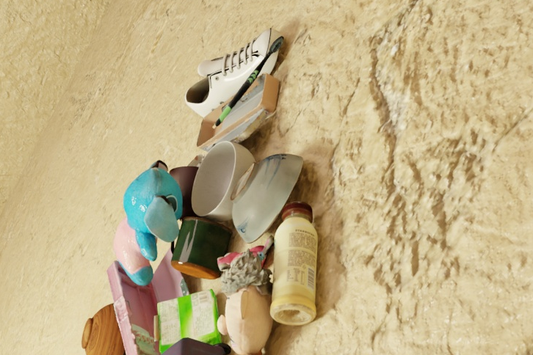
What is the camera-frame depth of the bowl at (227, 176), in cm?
110.0
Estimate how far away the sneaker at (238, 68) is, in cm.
125.4
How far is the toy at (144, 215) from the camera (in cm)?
112.7
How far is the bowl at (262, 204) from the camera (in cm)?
97.9
